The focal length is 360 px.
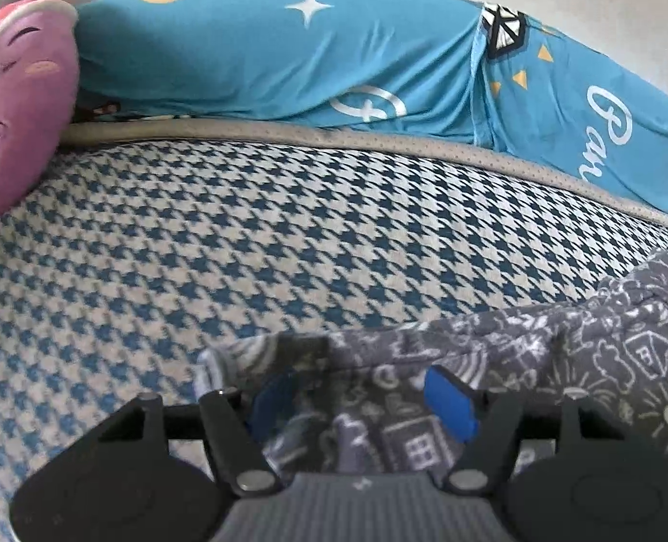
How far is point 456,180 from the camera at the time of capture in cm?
32.2

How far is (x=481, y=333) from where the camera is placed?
198 millimetres

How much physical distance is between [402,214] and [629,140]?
0.33 metres

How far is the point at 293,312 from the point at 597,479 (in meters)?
0.19

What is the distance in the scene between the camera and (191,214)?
0.27m

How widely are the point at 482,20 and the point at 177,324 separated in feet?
1.29

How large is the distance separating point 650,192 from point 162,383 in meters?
0.58

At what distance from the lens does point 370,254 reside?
0.832 ft

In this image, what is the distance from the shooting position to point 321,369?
0.17m

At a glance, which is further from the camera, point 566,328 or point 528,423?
point 566,328

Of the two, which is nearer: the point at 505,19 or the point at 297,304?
the point at 297,304

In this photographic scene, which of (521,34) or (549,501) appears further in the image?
(521,34)

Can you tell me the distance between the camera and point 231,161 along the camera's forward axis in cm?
31.4

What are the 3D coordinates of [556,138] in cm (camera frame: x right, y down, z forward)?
(24.8, -15.6, 33.4)

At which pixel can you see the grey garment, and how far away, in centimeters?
(571, 362), 18.8 centimeters

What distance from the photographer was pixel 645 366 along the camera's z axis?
17.1cm

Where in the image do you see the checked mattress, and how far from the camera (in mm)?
[257,247], 252 mm

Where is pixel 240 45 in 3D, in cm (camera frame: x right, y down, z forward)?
(-10.3, -23.9, 31.8)

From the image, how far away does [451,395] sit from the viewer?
0.341 feet
